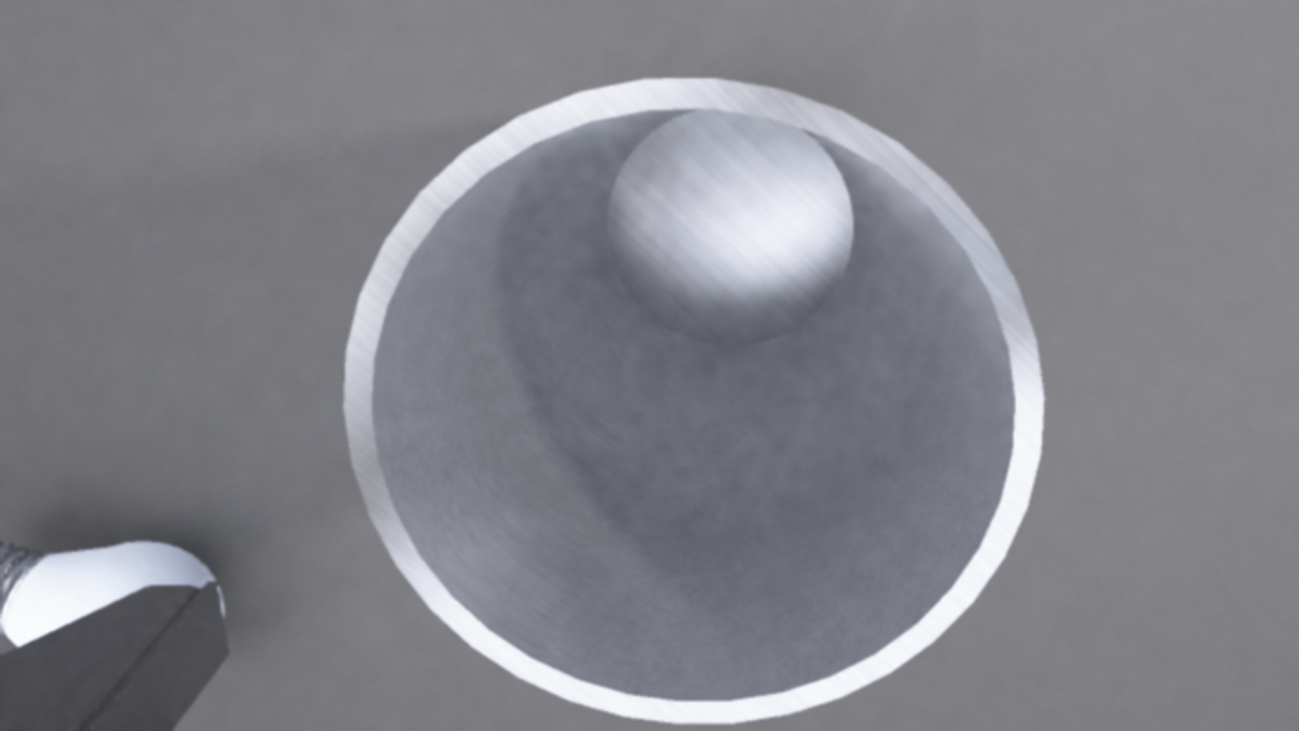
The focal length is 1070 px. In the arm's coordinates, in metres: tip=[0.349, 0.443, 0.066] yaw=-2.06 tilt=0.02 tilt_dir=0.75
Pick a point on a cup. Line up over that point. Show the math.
Cup: pixel (693, 401)
Spot straight below the gripper: (783, 246)
Gap right in the image ≈ -0.016 m
Gap up in the image ≈ -0.022 m
Image right, in the arm's axes = (cos(yaw), sin(yaw)) = (cos(-2.06), sin(-2.06)) = (-0.470, -0.883)
Image up, in the arm's axes = (-sin(yaw), cos(yaw)) = (0.883, -0.470)
Move = gap right * image right + gap up * image up = -0.016 * (-0.470, -0.883) + (-0.022) * (0.883, -0.470) = (-0.012, 0.024) m
Target = tip + move = (0.349, 0.443) + (-0.012, 0.024) = (0.337, 0.467) m
Length of the move = sqrt((-0.012)^2 + 0.024^2) = 0.027 m
Lined up before the move (within 0.02 m)? 0.027 >= 0.02, so no
